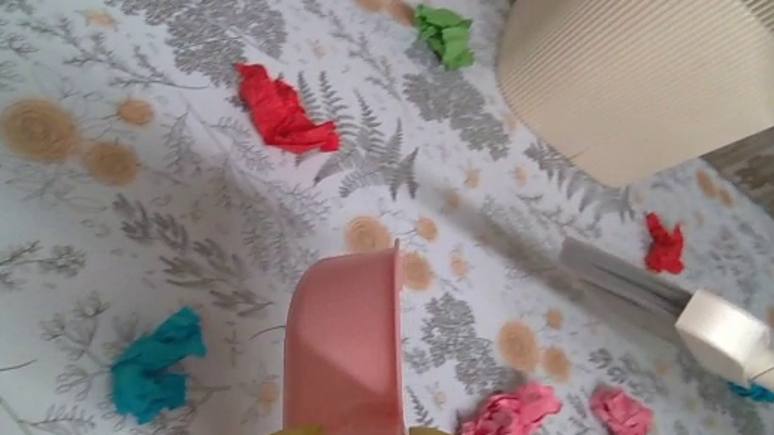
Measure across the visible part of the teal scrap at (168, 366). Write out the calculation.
Physical size ≈ 5.3 cm
Opposite edges: (113, 404), (203, 342)
Size in pixels = √((203 − 113)² + (404 − 342)²) = 109 px
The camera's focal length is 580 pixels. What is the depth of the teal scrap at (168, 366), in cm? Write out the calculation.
Distance from the camera = focal length × physical size ÷ size in pixels = 580 × 5.3 ÷ 109 = 28.2 cm
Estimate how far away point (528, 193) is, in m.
0.527
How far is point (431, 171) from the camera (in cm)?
47.2
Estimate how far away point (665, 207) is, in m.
0.647
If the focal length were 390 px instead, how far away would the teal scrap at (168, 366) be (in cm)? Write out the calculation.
Distance from the camera = focal length × physical size ÷ size in pixels = 390 × 5.3 ÷ 109 = 19.0 cm
